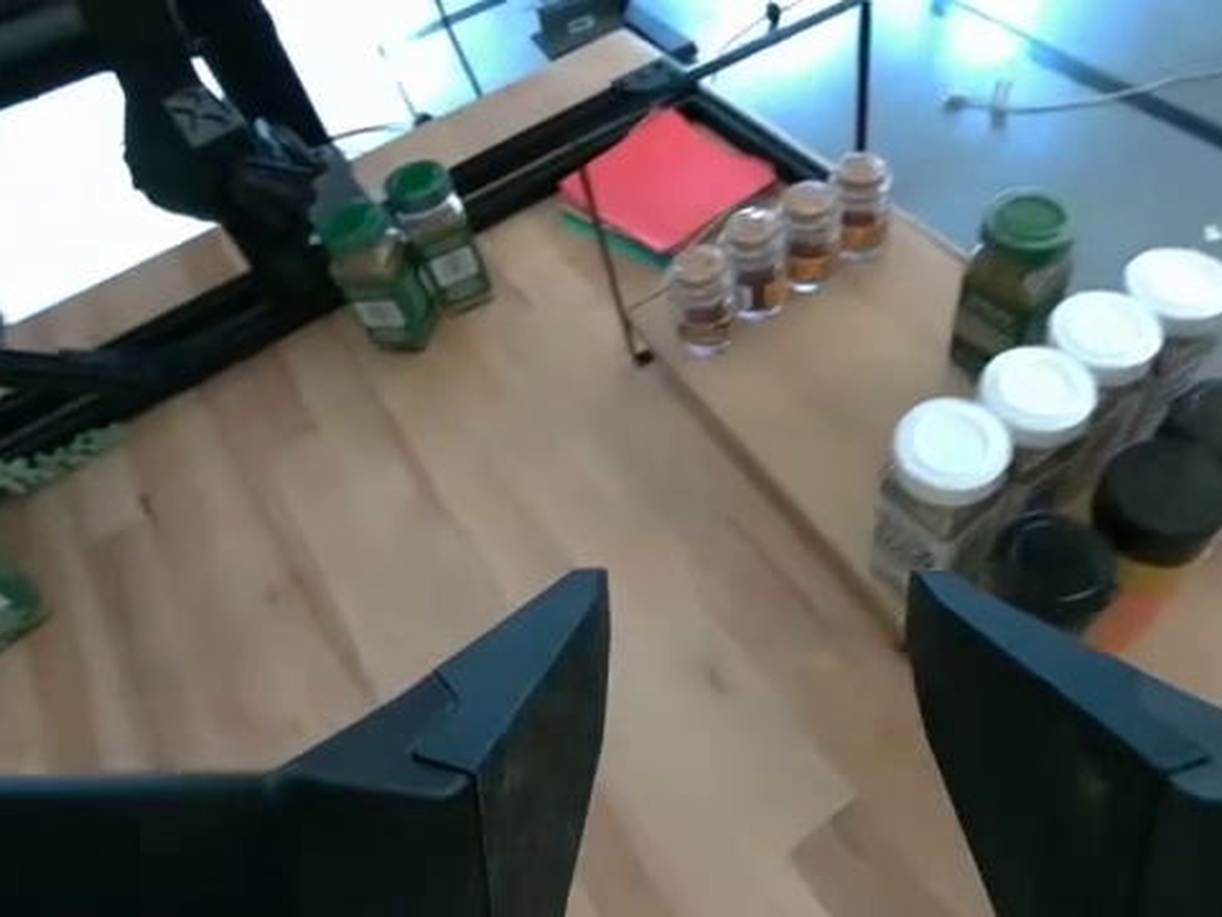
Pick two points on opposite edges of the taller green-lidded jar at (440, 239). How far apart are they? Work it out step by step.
True size ≈ 10.9 cm
Edges: (407, 166), (471, 308)
Size in the image = √((471 − 407)² + (308 − 166)²) = 156 px
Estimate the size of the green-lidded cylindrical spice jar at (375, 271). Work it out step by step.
True size ≈ 10.7 cm
Edges: (340, 213), (422, 348)
Size in the image = √((422 − 340)² + (348 − 213)²) = 158 px
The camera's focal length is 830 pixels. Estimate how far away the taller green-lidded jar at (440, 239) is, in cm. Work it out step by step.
Depth = focal length × true size / size in the image = 830 × 10.9 / 156 = 58.0 cm
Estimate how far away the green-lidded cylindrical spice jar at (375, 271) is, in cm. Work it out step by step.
Depth = focal length × true size / size in the image = 830 × 10.7 / 158 = 56.2 cm
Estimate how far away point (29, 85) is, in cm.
73.6
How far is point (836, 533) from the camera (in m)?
0.433
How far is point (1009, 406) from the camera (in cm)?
33.5
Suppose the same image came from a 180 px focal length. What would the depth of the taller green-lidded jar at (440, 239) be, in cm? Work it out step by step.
Depth = focal length × true size / size in the image = 180 × 10.9 / 156 = 12.6 cm
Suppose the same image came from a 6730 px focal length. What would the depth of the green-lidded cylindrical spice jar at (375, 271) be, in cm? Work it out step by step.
Depth = focal length × true size / size in the image = 6730 × 10.7 / 158 = 455.8 cm
